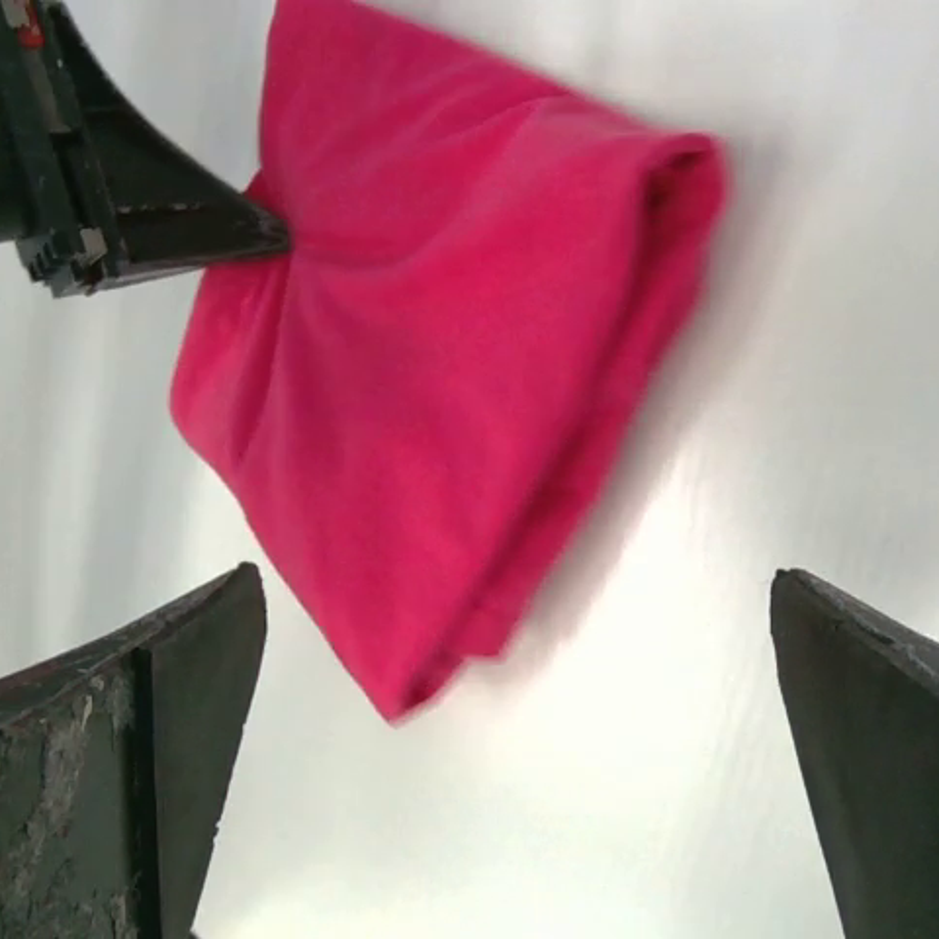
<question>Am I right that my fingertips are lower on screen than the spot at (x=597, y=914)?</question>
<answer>no</answer>
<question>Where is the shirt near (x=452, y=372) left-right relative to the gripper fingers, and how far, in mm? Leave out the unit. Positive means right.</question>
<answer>-26</answer>
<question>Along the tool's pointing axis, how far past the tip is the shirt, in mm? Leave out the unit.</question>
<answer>140</answer>
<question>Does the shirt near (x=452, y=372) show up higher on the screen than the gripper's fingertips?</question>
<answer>yes</answer>
